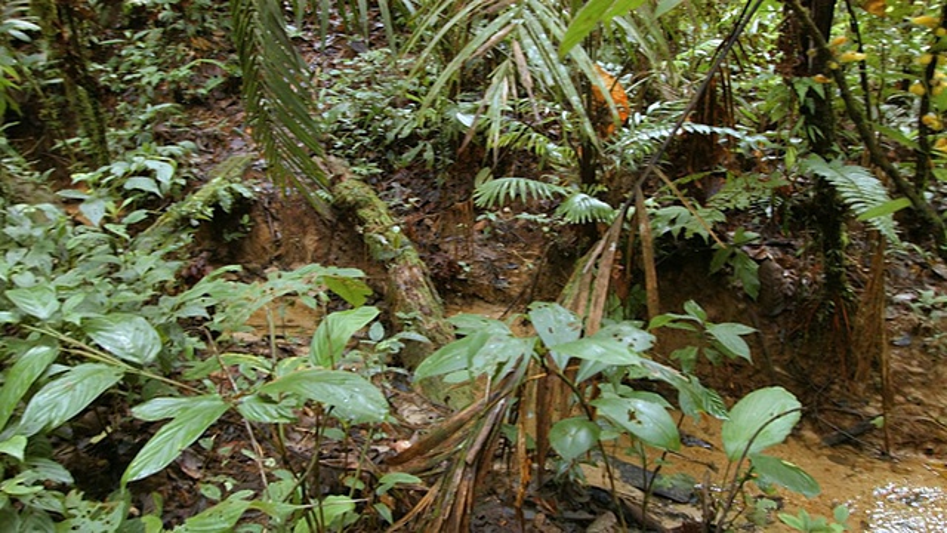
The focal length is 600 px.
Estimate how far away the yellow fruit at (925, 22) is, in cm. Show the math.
Opposite edges: (912, 17), (938, 24)
Real size ≈ 6.6 cm
Size in the image = sqrt((938 - 912)^2 + (24 - 17)^2) = 27 px
Distance = focal length * real size / size in the image = 600 * 6.6 / 27 = 146.7 cm
